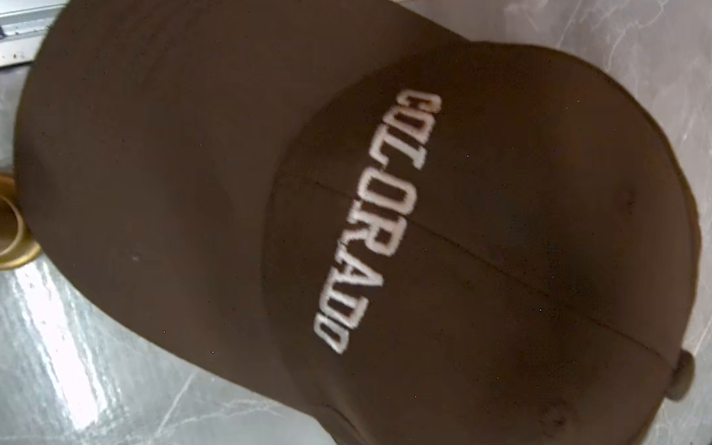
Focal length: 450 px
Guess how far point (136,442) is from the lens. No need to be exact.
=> Around 183mm.
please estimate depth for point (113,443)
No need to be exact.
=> It's about 181mm away.
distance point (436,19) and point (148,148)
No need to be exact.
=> Close to 130mm.
